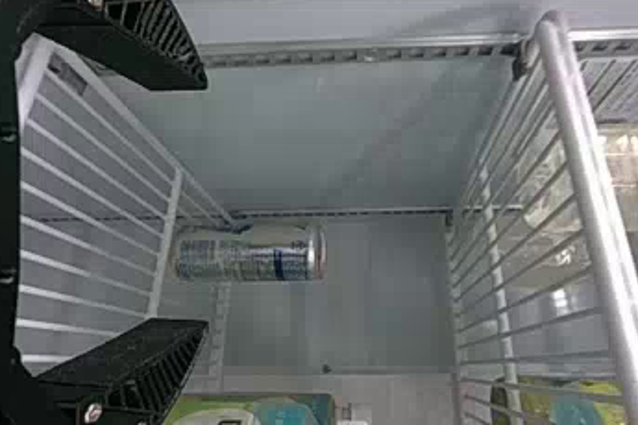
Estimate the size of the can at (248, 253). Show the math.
Actual span ≈ 13.6 cm
Opposite edges: (171, 253), (324, 253)
Span in pixels = 324 − 171 = 153 px
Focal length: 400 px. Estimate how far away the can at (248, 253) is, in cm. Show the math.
Depth = focal length × actual span / span in pixels = 400 × 13.6 / 153 = 35.6 cm
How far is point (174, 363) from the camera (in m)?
0.137
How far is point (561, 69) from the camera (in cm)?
19.0
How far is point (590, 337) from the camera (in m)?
0.480
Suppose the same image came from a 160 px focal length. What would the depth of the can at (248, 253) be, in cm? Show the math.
Depth = focal length × actual span / span in pixels = 160 × 13.6 / 153 = 14.2 cm
